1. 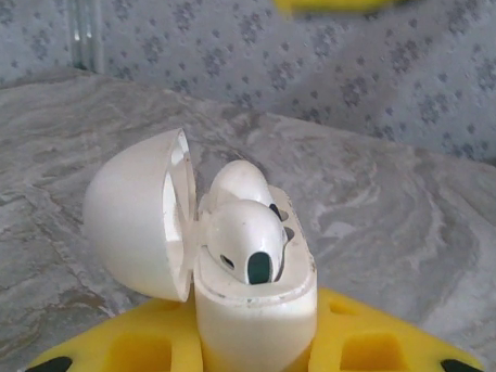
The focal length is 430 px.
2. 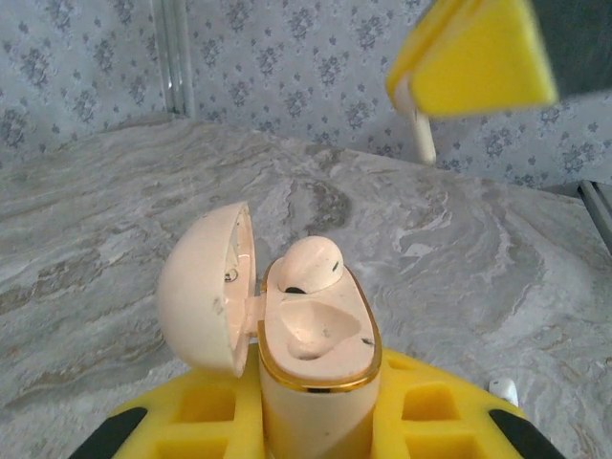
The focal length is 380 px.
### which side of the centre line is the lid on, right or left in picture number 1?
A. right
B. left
B.

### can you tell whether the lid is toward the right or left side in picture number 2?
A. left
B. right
A.

